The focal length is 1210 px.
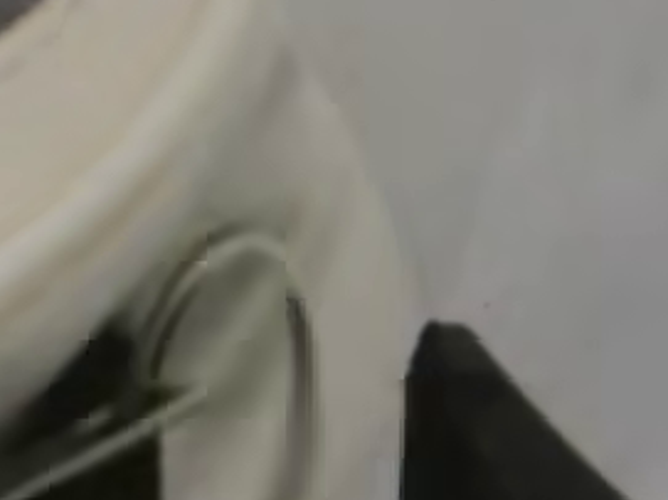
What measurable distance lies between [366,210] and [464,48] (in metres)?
0.033

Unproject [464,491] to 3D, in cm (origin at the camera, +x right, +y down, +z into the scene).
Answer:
(1.0, 1.8, 9.2)

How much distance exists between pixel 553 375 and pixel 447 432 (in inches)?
3.79

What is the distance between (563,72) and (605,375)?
5.1cm

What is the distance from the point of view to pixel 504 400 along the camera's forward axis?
0.102 meters

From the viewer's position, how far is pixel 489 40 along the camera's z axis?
0.679 ft

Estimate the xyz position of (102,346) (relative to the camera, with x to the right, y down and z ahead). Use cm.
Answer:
(-1.9, 0.8, 10.1)

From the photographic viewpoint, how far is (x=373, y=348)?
0.648ft

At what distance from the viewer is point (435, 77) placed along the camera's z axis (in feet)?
0.681

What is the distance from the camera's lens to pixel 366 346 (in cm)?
19.8

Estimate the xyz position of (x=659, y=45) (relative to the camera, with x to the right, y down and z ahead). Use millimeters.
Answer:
(53, -34, 200)

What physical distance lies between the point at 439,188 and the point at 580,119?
0.026 m

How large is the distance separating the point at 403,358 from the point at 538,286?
2.5 cm

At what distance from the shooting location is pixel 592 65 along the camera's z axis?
202 millimetres

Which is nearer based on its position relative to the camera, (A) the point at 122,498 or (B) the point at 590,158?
(A) the point at 122,498

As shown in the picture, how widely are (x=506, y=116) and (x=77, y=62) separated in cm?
13.1

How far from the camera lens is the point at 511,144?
20.1 cm

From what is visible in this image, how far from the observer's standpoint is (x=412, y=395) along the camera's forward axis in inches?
4.24

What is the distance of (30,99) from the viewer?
0.263ft
